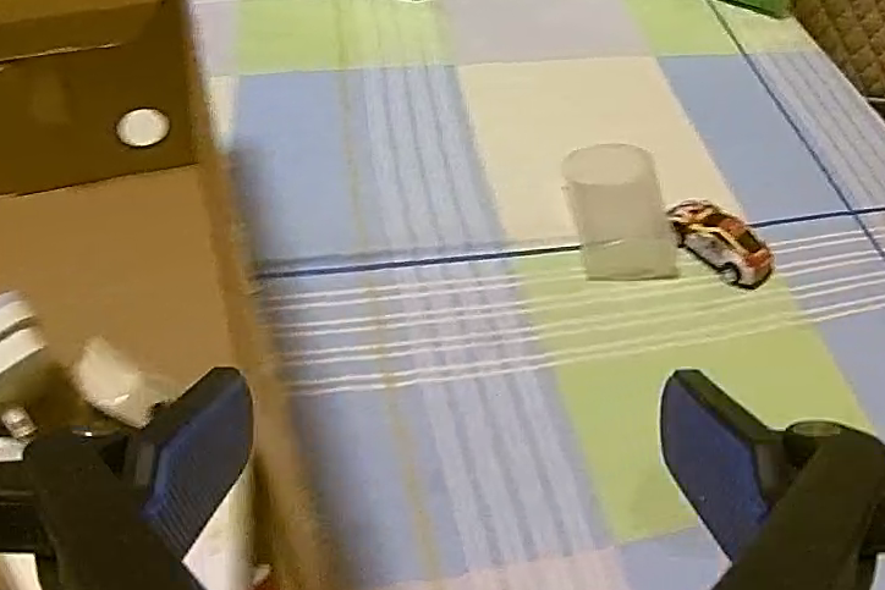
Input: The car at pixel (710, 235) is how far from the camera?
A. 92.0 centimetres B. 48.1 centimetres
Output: B.
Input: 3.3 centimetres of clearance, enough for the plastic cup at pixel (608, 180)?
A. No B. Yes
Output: A.
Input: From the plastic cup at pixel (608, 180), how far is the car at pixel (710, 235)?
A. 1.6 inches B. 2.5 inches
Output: B.
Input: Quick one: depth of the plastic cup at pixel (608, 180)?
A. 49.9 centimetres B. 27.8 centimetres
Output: A.
